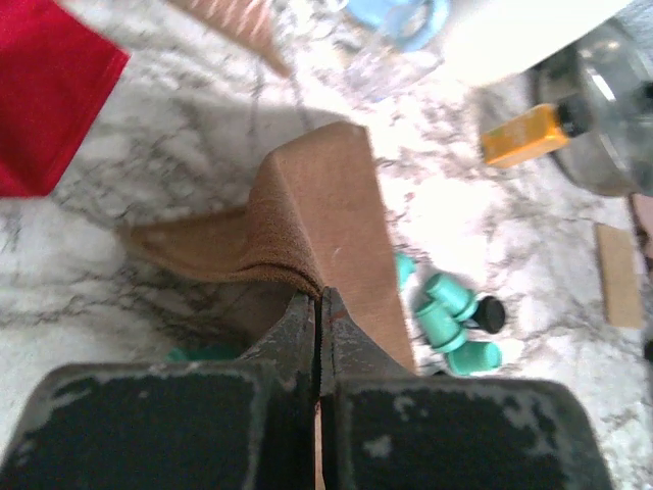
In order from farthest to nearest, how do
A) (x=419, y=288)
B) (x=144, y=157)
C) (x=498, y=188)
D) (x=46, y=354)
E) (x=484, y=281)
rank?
(x=498, y=188)
(x=484, y=281)
(x=419, y=288)
(x=144, y=157)
(x=46, y=354)

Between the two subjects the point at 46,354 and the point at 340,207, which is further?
the point at 340,207

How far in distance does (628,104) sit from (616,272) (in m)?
0.243

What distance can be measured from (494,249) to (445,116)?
162 mm

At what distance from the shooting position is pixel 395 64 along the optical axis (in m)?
0.393

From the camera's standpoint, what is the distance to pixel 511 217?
1.601 feet

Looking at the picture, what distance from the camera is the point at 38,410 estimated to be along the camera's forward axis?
0.107ft

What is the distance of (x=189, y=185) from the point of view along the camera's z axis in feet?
0.942

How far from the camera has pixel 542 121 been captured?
414mm

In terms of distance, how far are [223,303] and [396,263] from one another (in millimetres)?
141

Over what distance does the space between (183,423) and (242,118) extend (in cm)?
31.5

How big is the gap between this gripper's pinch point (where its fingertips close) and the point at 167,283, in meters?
0.155

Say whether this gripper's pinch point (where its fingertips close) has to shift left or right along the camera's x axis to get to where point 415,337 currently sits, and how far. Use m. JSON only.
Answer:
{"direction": "right", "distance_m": 0.090}

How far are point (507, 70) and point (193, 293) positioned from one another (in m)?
0.425

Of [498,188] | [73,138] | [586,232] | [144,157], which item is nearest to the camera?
[73,138]

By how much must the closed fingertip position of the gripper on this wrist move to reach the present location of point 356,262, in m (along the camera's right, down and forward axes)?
(0.030, -0.005, 0.160)

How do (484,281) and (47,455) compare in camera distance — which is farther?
(484,281)

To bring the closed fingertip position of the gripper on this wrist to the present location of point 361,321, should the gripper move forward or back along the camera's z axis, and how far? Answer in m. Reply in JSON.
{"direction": "forward", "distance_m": 0.149}

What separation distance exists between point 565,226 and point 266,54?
458mm

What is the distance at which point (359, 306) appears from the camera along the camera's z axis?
30.1cm

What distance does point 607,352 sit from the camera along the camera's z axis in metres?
0.549

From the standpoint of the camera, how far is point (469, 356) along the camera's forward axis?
0.367 m

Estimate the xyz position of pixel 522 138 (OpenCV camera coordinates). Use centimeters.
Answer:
(21.4, -11.8, 43.2)

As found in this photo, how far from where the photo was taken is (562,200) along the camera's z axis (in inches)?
22.04

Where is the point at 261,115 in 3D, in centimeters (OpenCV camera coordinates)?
(-5.3, -10.8, 32.9)

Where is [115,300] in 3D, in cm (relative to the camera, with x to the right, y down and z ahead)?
(-13.2, 3.4, 25.0)
